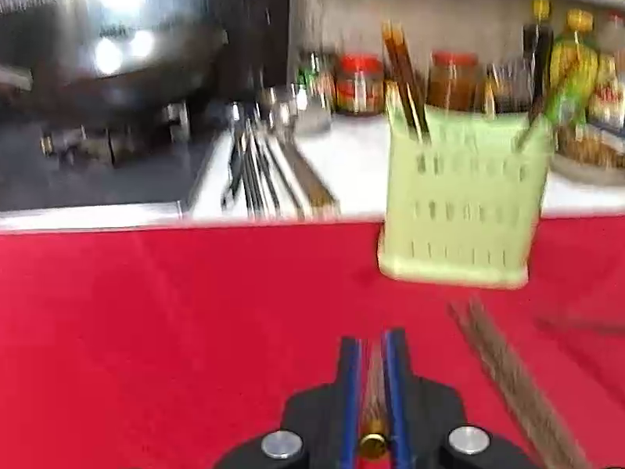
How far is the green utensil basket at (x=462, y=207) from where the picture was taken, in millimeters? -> The camera is 402 mm from the green utensil basket at (x=462, y=207).
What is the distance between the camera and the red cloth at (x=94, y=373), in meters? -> It's 0.301 m away.
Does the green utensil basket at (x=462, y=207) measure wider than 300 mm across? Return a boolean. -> false
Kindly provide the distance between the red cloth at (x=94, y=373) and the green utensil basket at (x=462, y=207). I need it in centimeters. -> That's roughly 32.2 cm.
